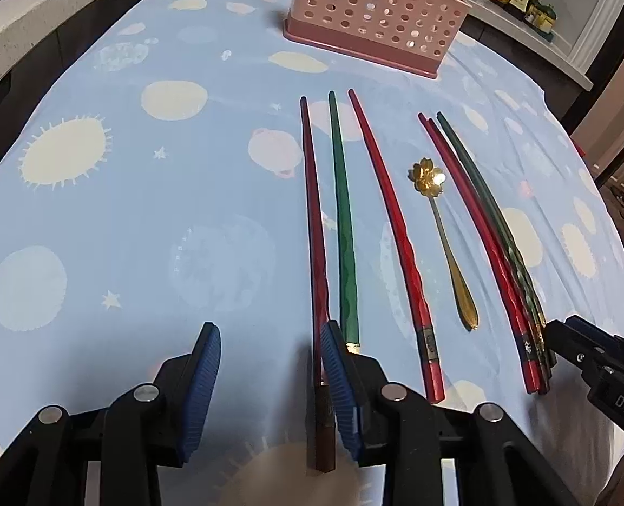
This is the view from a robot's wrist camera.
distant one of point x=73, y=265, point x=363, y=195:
Point x=363, y=195
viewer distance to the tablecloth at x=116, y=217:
15.0 centimetres
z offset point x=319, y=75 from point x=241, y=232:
9.7 centimetres
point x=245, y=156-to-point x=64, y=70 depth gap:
7.1 centimetres
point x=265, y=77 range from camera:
24.1 centimetres
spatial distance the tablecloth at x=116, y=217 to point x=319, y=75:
20.8 centimetres
